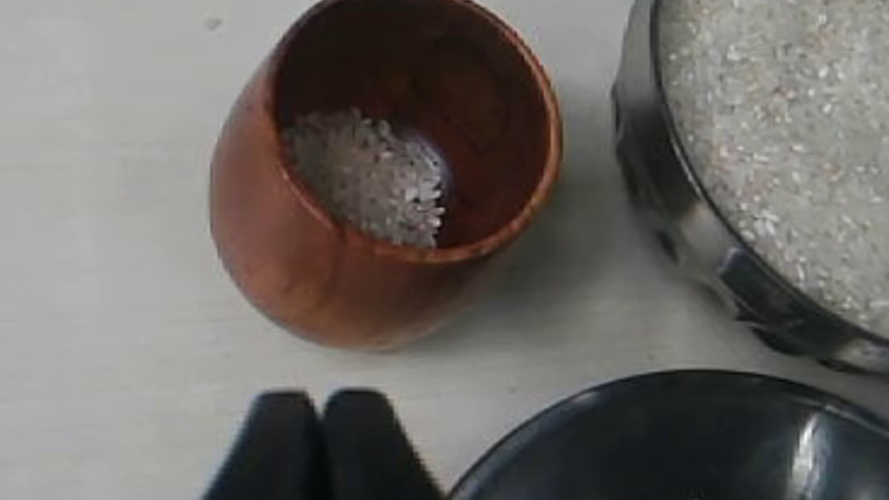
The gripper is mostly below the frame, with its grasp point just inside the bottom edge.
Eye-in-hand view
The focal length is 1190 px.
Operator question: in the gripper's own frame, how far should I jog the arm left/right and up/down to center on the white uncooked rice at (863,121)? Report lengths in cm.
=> right: 13.9 centimetres; down: 2.4 centimetres
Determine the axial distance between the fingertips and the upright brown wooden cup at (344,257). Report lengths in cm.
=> 11.7 centimetres
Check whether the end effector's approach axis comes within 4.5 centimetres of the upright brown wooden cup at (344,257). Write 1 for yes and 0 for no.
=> 1
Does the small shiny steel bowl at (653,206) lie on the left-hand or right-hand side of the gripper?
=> right
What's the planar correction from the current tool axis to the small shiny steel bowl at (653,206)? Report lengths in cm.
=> right: 8.4 centimetres; down: 4.1 centimetres
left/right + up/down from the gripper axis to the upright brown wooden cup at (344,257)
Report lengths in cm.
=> right: 0.6 centimetres; down: 2.9 centimetres
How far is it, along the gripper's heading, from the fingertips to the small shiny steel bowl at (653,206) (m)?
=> 0.172 metres
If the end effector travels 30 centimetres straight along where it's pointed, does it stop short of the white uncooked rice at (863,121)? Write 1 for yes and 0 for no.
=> 0
